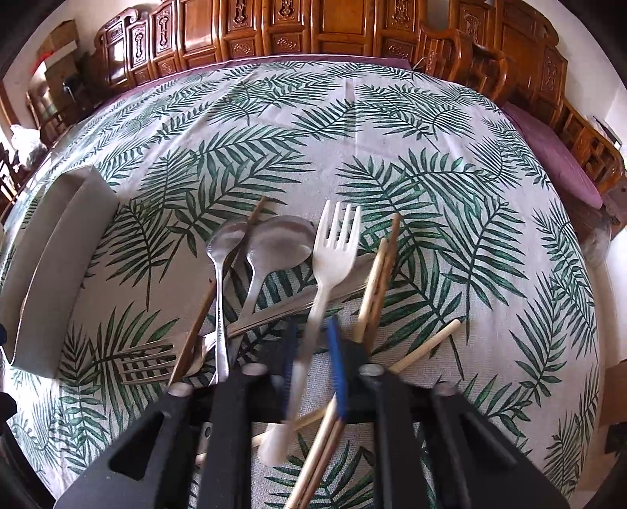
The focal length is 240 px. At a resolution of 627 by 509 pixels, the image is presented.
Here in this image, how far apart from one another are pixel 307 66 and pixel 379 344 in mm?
464

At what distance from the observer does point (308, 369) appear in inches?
4.65

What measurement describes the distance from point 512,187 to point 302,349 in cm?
26.3

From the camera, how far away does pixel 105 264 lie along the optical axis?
0.499 feet

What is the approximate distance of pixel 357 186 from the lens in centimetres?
17.6

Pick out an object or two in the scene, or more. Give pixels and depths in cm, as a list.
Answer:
- leaf-print tablecloth [391, 129]: 22.0 cm
- white plastic fork [332, 251]: 14.3 cm

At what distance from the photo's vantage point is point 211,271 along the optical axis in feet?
0.481

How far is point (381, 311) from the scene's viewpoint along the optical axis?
0.433 ft

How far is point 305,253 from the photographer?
0.146m

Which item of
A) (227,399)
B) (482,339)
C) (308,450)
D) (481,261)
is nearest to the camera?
(227,399)

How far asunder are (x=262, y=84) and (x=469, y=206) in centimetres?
34.0

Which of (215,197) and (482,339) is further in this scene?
(215,197)

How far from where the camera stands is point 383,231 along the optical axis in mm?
157

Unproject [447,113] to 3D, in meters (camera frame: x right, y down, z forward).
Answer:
(0.191, -0.214, 0.252)

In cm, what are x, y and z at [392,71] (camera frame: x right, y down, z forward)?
(15.0, -36.0, 32.3)

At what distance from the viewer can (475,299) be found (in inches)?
5.20

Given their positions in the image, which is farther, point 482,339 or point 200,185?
point 200,185

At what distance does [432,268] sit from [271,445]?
139mm
